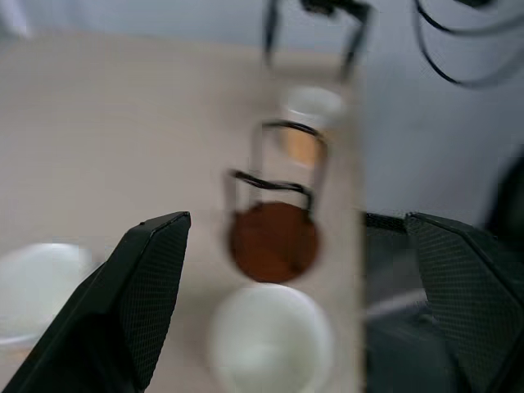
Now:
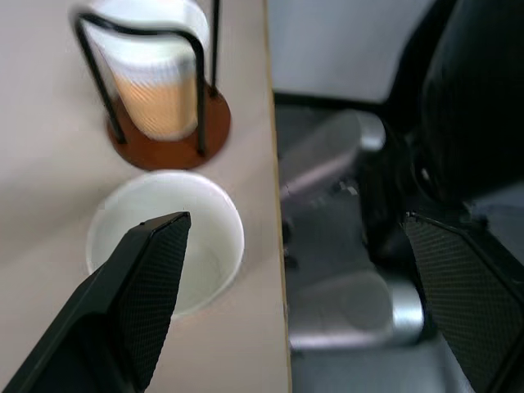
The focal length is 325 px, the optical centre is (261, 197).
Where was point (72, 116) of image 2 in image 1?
[200, 227]
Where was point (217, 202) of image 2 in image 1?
[307, 312]
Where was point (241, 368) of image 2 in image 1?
out of view
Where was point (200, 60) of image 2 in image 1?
[306, 201]
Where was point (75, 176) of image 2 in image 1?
[195, 273]
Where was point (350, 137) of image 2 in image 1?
hidden
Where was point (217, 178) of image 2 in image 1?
[306, 291]
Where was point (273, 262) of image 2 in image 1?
[351, 381]
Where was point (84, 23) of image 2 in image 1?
[232, 173]
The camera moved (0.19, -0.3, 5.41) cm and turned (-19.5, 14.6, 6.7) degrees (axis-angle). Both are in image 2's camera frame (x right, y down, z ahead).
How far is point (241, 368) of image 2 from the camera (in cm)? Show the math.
Match in image 1: out of view, so can't triangulate
Depth: about 21.6 cm
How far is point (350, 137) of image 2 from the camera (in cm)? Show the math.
Match in image 1: hidden, so can't triangulate
Depth: about 45.3 cm
